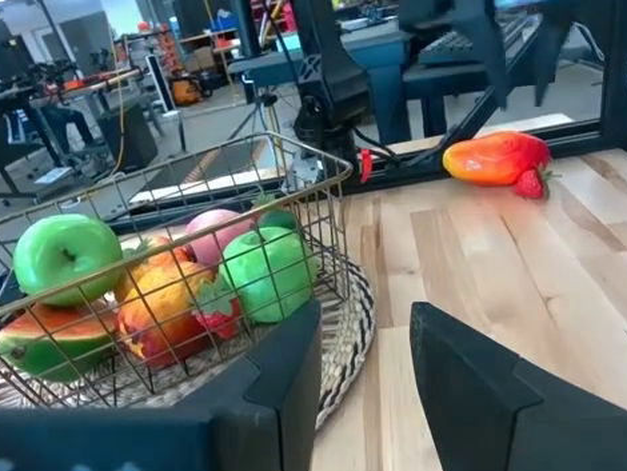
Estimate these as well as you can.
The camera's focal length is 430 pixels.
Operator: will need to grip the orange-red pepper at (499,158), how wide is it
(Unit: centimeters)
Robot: roughly 6.3 centimeters
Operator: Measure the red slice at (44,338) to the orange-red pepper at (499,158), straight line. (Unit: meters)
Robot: Looks like 0.473 meters.
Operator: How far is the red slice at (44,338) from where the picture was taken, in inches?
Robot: Estimated at 11.8 inches.
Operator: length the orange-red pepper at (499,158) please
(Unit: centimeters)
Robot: It measures roughly 11.8 centimeters.
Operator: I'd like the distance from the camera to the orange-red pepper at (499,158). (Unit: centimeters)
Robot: About 49.7 centimeters.
